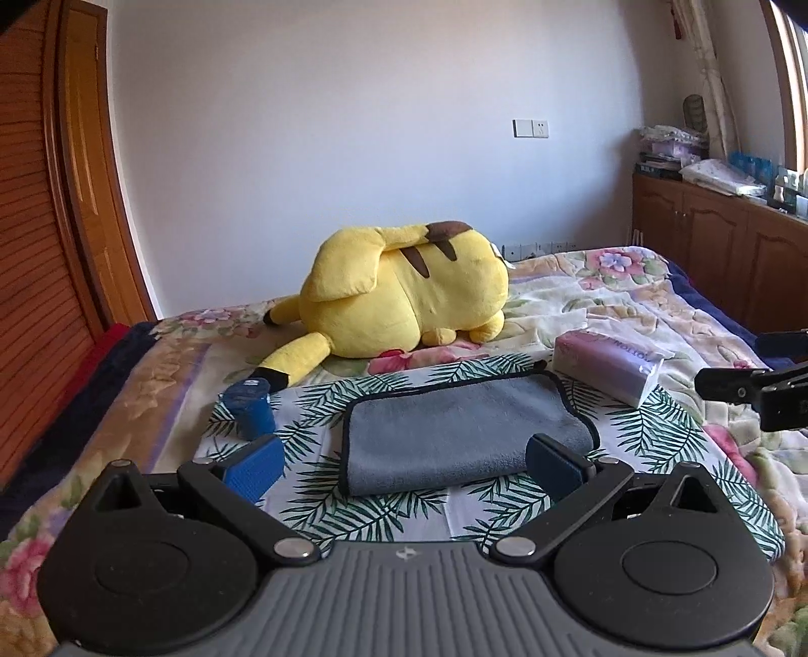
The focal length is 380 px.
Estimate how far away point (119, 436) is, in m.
0.448
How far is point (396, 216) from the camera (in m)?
1.519
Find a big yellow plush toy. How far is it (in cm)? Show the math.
Position in the image: (404, 298)
Edges: (359, 226), (387, 350)
Span in pixels = √((387 − 359)² + (350 − 226)²) = 127 px
Real span ≈ 21.6 cm
Distance = focal length × real span ÷ span in pixels = 380 × 21.6 ÷ 127 = 64.6 cm
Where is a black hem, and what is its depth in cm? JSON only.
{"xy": [344, 447], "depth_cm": 41.7}
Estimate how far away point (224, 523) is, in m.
0.068
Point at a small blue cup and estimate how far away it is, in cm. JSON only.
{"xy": [250, 407], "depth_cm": 42.9}
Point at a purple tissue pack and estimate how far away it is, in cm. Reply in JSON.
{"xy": [606, 364], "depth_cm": 45.1}
